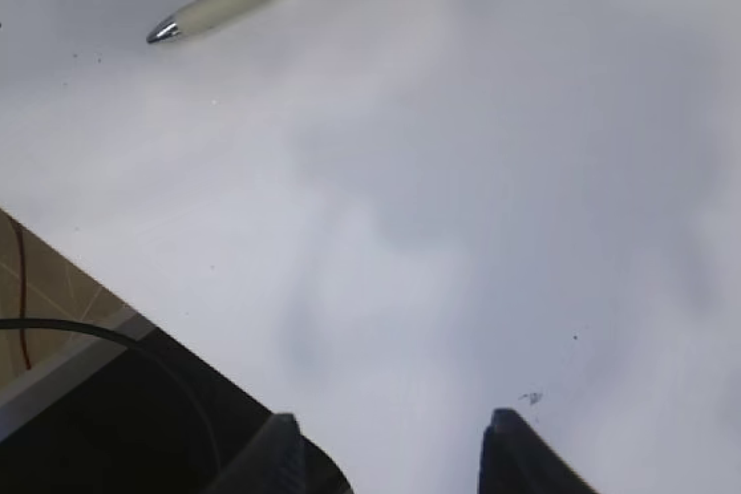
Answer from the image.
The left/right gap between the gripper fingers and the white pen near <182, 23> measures 81 millimeters to the left.
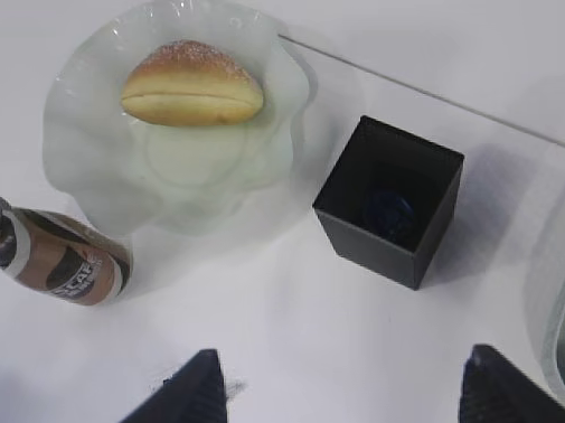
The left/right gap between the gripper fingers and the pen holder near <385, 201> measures 41 millimeters to the right.
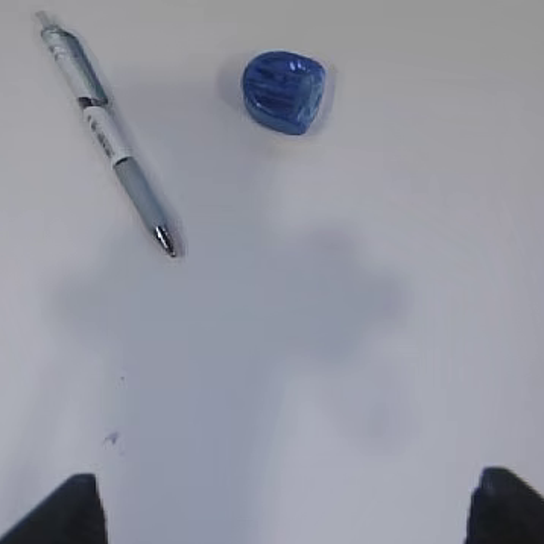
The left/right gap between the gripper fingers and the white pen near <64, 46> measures 106 millimeters to the left.
